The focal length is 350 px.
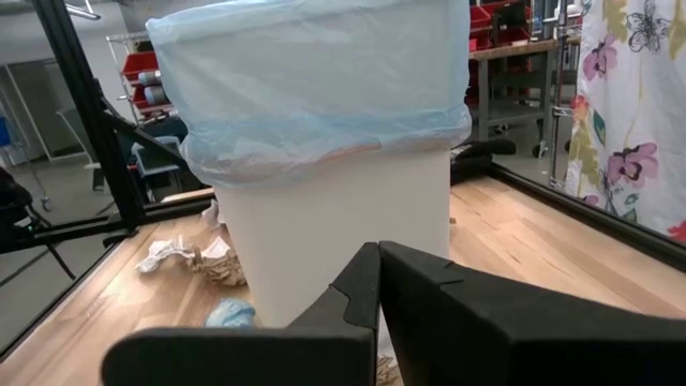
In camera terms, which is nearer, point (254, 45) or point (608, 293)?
point (254, 45)

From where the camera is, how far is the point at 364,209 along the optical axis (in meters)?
0.26

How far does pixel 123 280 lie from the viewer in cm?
51.5

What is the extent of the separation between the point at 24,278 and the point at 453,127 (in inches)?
130.15

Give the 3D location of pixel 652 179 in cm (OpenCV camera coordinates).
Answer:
(106.0, -5.6, 117.7)

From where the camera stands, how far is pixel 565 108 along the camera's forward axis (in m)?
1.55

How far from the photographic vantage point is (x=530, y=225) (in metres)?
0.48

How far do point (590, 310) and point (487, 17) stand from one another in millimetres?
3387

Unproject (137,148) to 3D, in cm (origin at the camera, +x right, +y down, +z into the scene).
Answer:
(-145.3, -33.2, 241.8)

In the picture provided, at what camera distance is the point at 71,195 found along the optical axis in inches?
128.19

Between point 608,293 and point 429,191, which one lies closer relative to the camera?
point 429,191

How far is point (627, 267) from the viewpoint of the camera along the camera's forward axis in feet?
1.21

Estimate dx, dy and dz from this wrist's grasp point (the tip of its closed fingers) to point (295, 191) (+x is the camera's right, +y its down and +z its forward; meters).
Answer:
(-0.046, -0.022, 0.141)

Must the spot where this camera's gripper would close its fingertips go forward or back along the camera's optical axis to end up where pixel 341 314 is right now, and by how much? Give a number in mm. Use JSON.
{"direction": "back", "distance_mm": 46}

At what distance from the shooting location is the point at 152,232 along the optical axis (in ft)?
2.25

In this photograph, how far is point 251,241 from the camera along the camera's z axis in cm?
27.2

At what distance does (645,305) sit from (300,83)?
1.199 feet

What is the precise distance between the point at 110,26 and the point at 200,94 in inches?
218.78

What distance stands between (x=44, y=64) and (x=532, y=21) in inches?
201.79

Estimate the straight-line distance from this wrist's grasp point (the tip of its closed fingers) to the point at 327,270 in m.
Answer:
0.18

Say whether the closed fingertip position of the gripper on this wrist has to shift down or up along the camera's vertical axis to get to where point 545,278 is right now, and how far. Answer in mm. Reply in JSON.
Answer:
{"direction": "down", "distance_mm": 71}

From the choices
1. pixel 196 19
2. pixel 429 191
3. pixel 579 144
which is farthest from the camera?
pixel 579 144

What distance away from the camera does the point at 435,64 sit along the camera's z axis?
8.76 inches

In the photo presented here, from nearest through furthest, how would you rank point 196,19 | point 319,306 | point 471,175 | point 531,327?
point 531,327 < point 319,306 < point 196,19 < point 471,175

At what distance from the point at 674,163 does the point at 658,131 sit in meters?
0.12

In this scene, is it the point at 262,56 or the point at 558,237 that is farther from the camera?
the point at 558,237

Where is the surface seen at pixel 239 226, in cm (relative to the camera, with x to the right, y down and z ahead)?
(-8.1, 2.4, 26.8)
